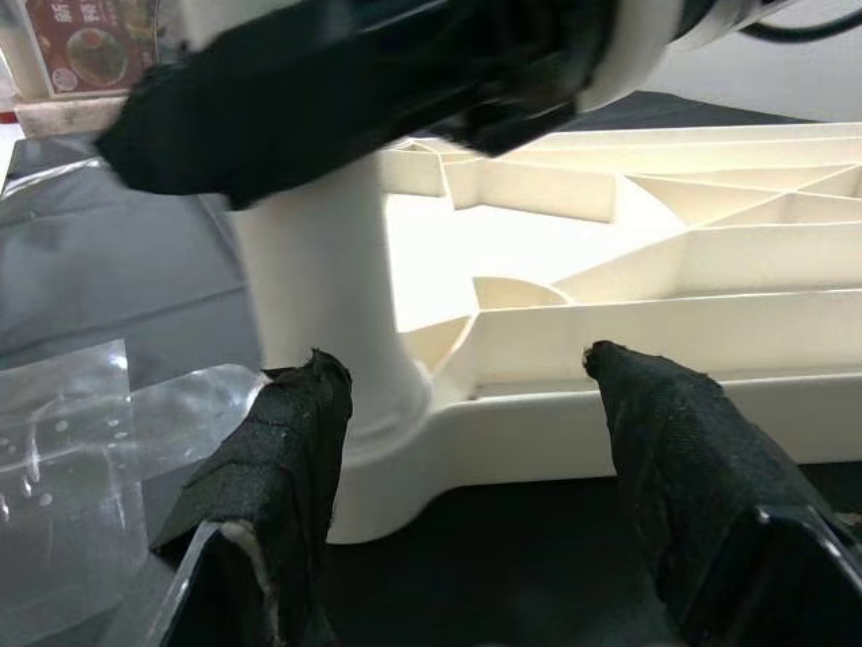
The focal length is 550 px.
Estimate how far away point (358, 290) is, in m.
0.129
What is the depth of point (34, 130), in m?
0.920
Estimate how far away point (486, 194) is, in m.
0.358
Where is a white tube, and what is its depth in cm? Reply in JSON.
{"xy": [313, 241], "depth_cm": 11.8}
